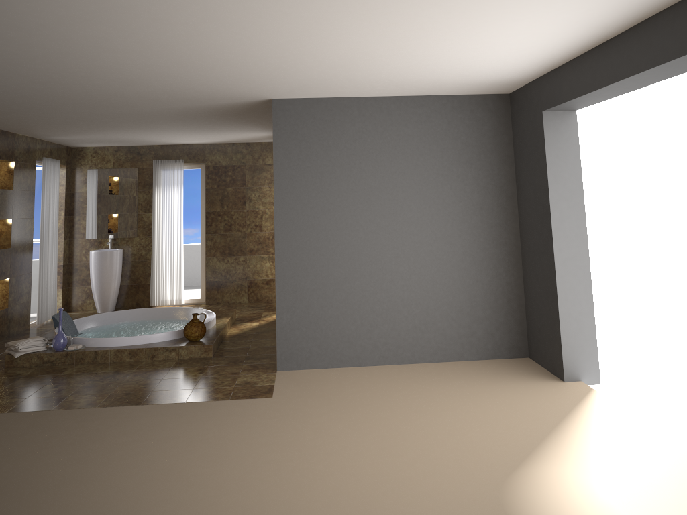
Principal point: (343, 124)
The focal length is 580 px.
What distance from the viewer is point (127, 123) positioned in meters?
6.80

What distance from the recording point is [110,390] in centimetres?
483

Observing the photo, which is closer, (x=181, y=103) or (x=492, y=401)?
(x=492, y=401)

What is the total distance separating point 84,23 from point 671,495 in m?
3.86

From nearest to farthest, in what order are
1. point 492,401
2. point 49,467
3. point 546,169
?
point 49,467 → point 492,401 → point 546,169

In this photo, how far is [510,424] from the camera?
383 centimetres

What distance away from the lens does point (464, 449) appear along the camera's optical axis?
3.46m

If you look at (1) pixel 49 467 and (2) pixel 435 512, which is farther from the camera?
(1) pixel 49 467

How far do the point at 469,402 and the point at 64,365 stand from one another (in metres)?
3.94

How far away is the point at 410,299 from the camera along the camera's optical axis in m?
5.39

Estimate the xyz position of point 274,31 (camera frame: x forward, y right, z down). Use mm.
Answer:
(3414, -409, -548)

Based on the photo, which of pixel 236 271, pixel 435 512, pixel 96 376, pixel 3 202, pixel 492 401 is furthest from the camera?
pixel 236 271

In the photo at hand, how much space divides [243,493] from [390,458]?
87 cm

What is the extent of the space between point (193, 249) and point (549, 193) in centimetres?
837

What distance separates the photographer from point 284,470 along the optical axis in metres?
3.27

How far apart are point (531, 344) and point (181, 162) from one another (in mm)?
5912

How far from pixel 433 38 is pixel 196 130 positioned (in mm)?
4738

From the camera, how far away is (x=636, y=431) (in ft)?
11.9

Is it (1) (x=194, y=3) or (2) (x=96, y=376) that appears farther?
(2) (x=96, y=376)

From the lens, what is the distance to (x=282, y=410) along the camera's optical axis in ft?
13.9

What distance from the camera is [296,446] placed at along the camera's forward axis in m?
3.59

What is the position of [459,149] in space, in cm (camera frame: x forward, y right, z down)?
(561, 112, 25)

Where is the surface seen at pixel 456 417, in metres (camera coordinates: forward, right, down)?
(3.98, 0.78, 2.01)
